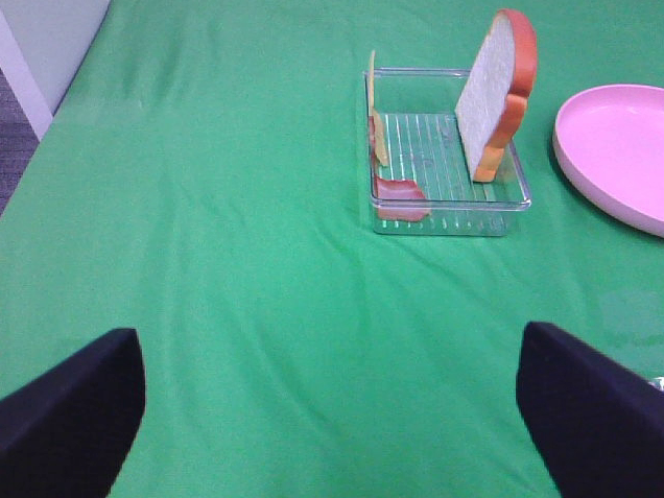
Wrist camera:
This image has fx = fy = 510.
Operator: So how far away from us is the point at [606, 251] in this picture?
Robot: 459 mm
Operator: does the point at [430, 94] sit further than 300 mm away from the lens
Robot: yes
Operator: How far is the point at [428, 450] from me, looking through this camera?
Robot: 352 mm
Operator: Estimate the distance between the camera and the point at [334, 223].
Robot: 469 mm
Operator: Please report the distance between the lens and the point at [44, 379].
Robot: 93 mm
